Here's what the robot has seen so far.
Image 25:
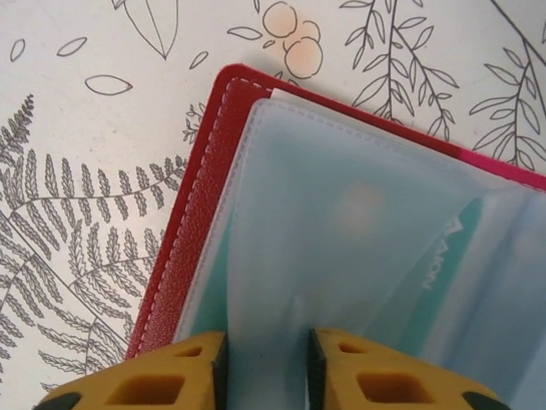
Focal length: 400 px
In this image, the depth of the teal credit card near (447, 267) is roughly 9.5cm.
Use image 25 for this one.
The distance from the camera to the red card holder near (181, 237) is 10.2cm.
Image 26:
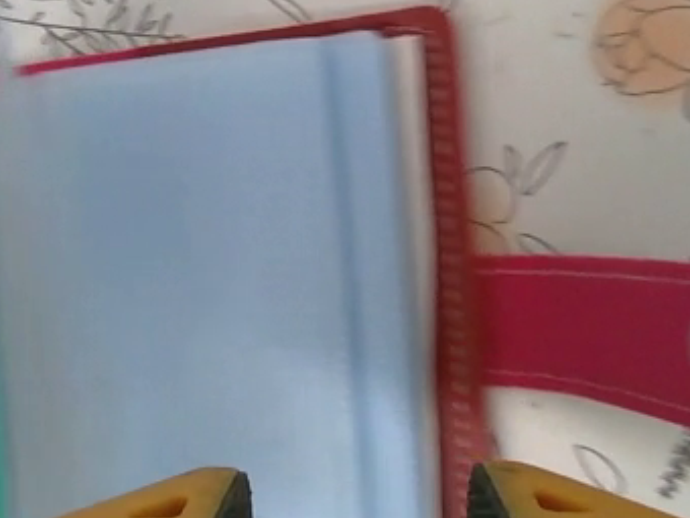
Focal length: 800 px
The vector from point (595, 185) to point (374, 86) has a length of 4.0cm.
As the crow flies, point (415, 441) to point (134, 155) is 6.9cm.
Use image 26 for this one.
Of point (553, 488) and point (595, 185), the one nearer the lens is point (553, 488).
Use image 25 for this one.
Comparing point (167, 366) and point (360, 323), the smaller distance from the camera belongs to point (167, 366).
